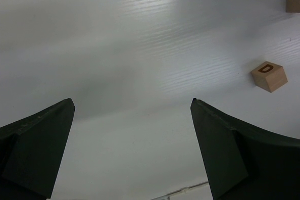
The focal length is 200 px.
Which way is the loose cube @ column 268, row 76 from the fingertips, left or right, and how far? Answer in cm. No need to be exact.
19 cm right
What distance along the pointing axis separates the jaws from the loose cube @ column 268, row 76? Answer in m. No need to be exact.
0.10 m
